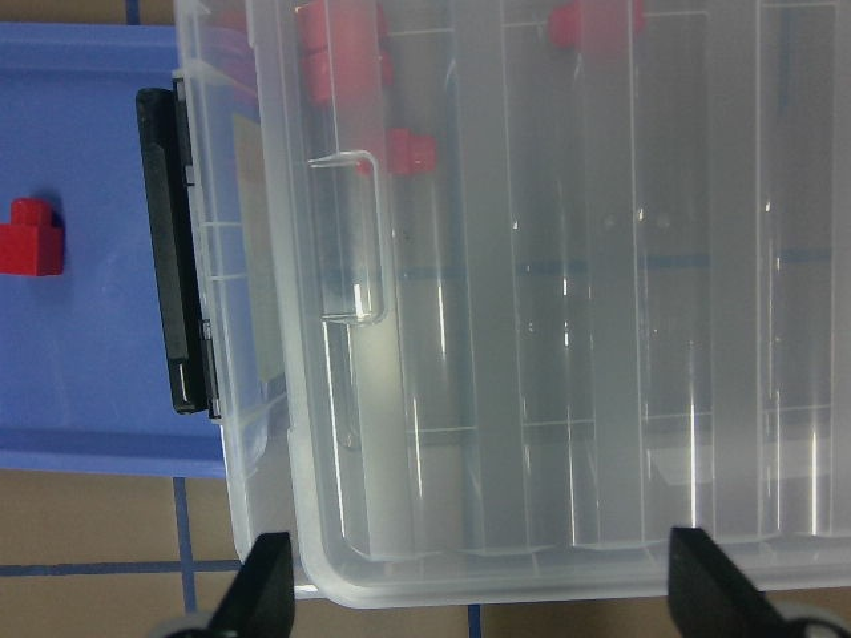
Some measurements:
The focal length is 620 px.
<question>After the wrist spins the camera 180 degrees about its viewing axis, where does the red block at pixel (x=31, y=239) appear, left or right?
Options: left | right</question>
<answer>right</answer>
<question>Would the horizontal pixel coordinate of the centre be smaller than that of the blue tray at pixel (x=84, y=382)?
Options: yes | no</question>
<answer>no</answer>
